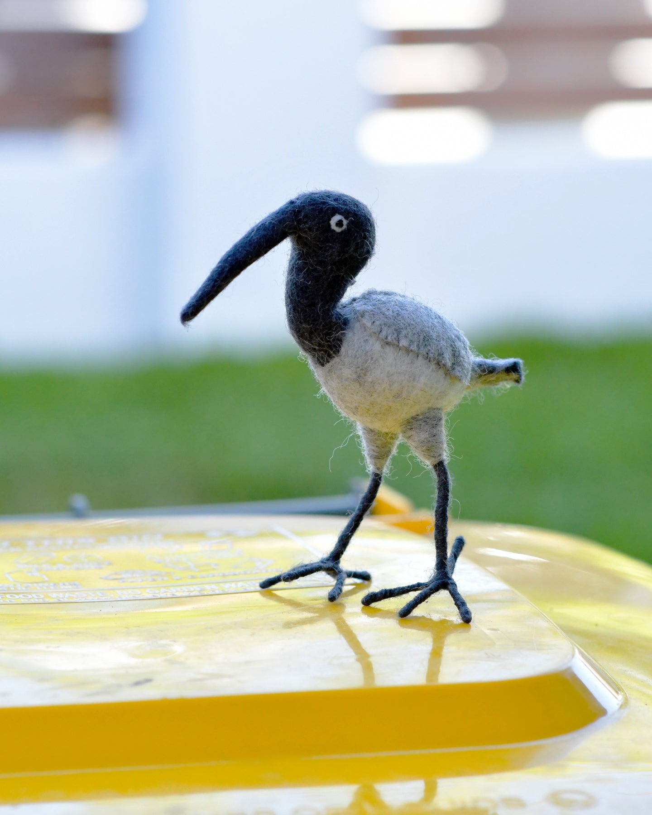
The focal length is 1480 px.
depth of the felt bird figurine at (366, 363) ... 55.9 centimetres
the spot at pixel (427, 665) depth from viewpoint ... 52.3 centimetres
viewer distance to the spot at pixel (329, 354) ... 56.5 centimetres
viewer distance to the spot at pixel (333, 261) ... 56.5 centimetres
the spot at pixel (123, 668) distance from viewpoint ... 51.8 centimetres
